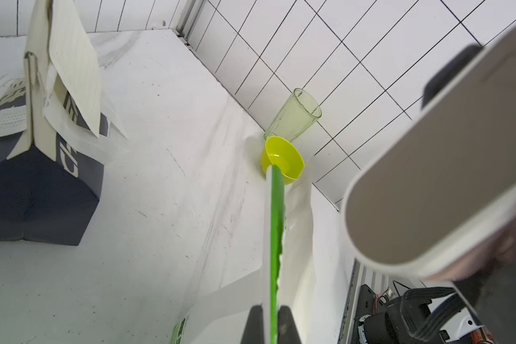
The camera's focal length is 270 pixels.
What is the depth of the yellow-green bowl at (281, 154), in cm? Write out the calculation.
Real size ≈ 10.3 cm
Opposite edges: (262, 150), (302, 169)
Size in the image = √((302 - 262)² + (169 - 150)²) = 44 px
Depth = focal length × real size / size in the image = 270 × 10.3 / 44 = 63.2 cm
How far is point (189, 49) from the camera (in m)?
0.72
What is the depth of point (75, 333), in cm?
26.9
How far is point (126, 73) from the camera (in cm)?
50.5
